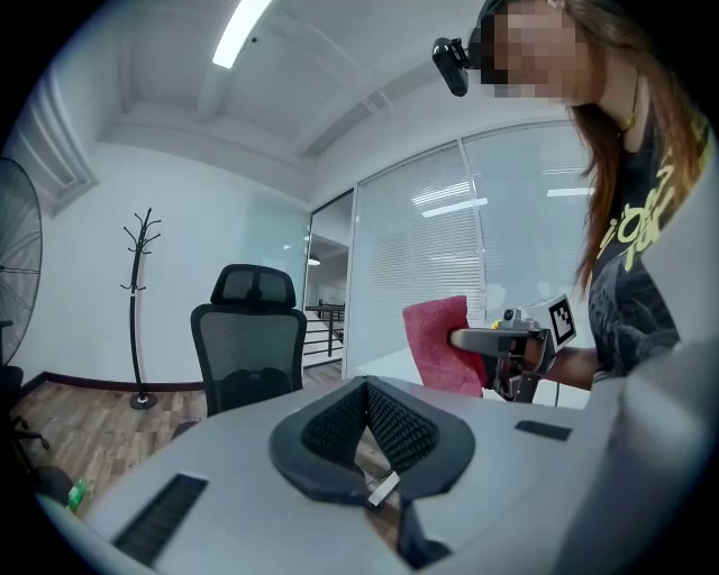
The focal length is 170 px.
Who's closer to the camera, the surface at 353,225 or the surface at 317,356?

The surface at 353,225.

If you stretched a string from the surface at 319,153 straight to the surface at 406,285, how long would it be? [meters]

2.72 metres.

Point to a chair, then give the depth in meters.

249,343, 0.68 metres

